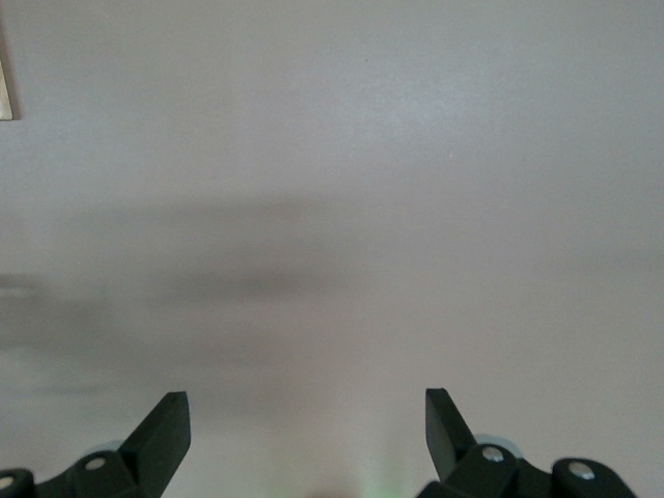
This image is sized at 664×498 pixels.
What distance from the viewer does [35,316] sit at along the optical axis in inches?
22.13

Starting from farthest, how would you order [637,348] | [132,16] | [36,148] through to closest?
[637,348] → [36,148] → [132,16]

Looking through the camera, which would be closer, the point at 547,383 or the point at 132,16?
the point at 132,16

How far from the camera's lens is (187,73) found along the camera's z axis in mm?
484

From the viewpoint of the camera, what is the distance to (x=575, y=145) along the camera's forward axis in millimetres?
500

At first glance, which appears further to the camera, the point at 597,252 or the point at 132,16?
the point at 597,252

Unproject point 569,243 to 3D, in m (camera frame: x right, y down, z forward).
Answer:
(0.312, -0.010, 0.531)

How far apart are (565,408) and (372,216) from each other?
1.349ft

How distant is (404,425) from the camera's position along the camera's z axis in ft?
1.973

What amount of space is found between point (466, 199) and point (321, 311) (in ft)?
0.803

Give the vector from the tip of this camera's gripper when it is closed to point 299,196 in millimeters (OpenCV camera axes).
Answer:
(-35, -129, 355)

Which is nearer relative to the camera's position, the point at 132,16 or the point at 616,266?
the point at 132,16

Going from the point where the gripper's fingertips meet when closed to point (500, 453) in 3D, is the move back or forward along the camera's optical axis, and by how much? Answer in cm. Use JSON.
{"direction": "back", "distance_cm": 6.1}

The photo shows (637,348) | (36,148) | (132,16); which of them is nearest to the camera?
(132,16)

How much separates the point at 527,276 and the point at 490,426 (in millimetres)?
239

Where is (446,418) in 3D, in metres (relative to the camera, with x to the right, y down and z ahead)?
(0.035, 0.052, 0.124)

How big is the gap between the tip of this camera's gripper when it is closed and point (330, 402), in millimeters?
458

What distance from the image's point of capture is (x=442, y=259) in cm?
53.8

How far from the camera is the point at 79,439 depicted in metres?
0.611

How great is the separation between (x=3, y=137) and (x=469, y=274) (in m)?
0.628

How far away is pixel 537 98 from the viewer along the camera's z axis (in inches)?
19.18

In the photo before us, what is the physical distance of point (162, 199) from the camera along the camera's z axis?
1.710ft

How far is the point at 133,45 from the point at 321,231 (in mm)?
320

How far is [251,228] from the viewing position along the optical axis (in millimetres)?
530

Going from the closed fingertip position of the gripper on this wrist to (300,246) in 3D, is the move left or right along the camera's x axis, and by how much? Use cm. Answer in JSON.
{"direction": "left", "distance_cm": 3.5}

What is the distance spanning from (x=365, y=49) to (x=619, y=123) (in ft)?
1.076

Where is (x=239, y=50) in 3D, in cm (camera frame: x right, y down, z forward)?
(-11.4, -24.0, 47.7)
